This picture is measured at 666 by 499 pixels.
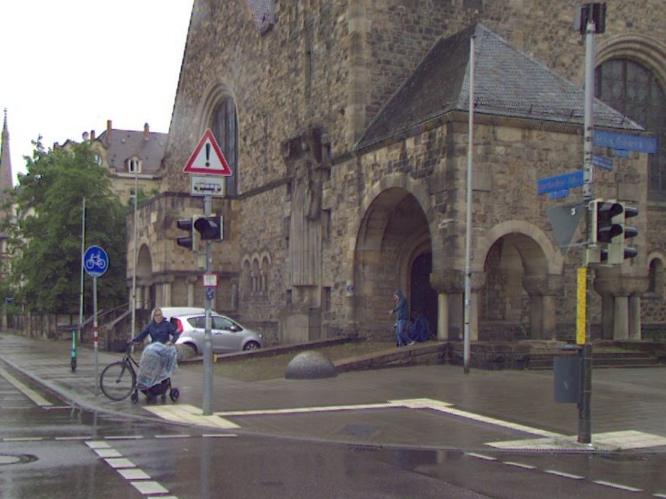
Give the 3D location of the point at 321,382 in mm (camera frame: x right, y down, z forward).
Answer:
(-264, 2822, 17557)

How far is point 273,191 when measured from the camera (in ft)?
109

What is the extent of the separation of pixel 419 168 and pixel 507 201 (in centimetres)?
265

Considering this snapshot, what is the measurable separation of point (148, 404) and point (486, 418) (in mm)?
5776

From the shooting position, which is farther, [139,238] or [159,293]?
[139,238]

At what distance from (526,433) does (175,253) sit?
82.1 feet

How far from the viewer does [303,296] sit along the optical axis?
1194 inches

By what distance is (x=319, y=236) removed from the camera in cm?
2955

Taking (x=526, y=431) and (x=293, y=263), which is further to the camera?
(x=293, y=263)

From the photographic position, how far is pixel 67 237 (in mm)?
46274

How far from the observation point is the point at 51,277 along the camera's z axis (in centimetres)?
4660

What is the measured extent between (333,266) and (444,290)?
6276mm

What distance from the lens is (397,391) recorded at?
16125 mm

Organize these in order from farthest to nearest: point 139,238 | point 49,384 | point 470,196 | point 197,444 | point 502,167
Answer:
point 139,238 > point 502,167 > point 470,196 > point 49,384 > point 197,444

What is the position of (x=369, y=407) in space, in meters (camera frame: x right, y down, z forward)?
(0.60, 2.63, 13.89)

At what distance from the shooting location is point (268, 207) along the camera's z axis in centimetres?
3370

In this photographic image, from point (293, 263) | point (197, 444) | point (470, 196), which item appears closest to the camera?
point (197, 444)

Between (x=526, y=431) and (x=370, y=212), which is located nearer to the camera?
(x=526, y=431)

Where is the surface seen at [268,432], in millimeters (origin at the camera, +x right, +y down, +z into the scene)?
(-909, 2500, 11212)

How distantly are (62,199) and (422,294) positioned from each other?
26.7 meters

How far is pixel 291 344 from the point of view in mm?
25896

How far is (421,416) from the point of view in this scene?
508 inches

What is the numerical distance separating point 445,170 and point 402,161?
2236 millimetres
